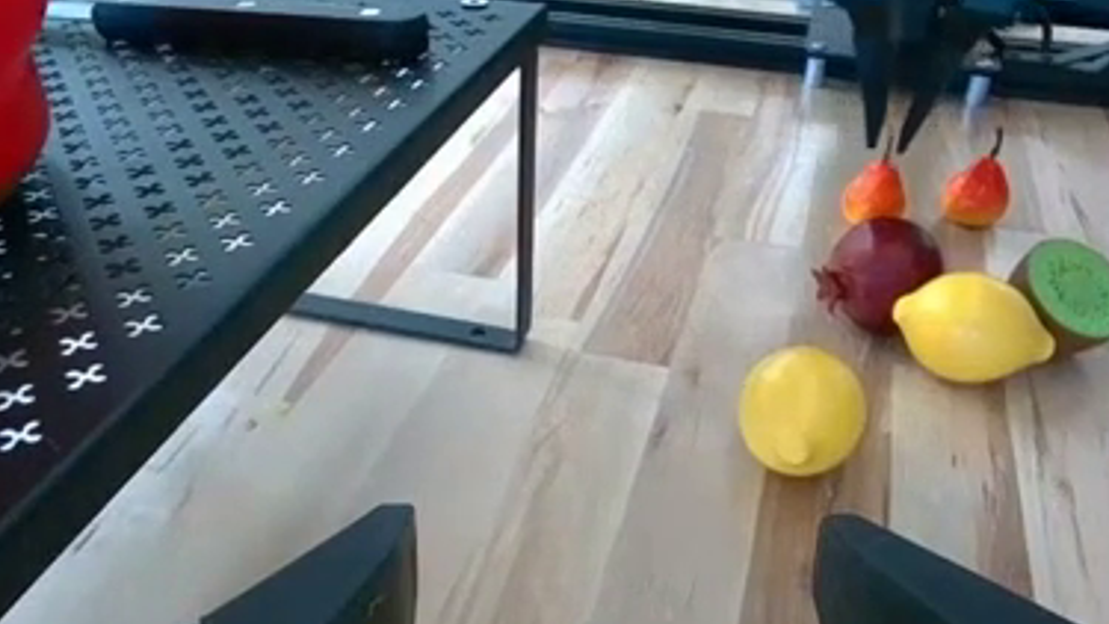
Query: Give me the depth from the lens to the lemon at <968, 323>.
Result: Its depth is about 36.9 centimeters.
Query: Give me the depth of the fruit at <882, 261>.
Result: Its depth is about 39.8 centimeters.
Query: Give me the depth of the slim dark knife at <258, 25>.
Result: Its depth is about 28.4 centimeters.
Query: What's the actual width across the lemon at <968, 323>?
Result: Probably around 4.5 centimeters.
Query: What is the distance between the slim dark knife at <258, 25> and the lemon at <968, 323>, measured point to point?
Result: I'd say 27.5 centimeters.
